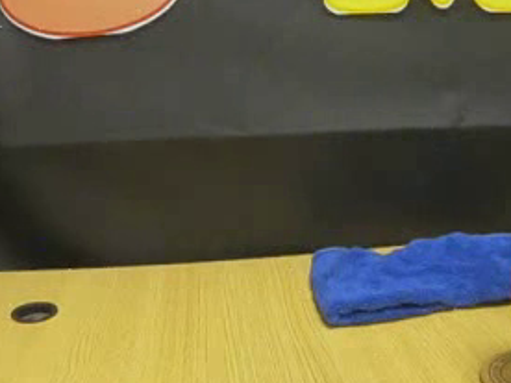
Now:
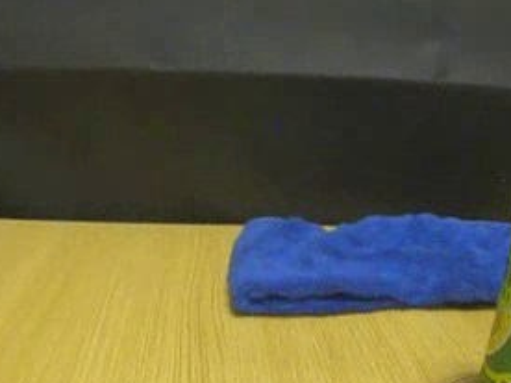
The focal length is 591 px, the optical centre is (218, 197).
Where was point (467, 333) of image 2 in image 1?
[501, 323]
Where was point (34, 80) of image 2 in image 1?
[123, 147]
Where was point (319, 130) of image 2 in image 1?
[365, 173]
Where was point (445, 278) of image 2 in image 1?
[479, 284]
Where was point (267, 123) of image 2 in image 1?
[323, 170]
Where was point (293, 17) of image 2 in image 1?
[336, 82]
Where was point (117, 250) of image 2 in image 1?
[217, 285]
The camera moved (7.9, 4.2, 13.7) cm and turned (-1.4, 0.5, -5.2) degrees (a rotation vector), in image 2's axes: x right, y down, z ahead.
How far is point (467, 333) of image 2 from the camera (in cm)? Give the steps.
Same point in image 1: (501, 323)
Lens distortion: too large to triangulate
Depth ≈ 38.6 cm
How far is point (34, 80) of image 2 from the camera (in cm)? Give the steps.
Same point in image 1: (123, 147)
Lens distortion: too large to triangulate
Depth ≈ 60.7 cm
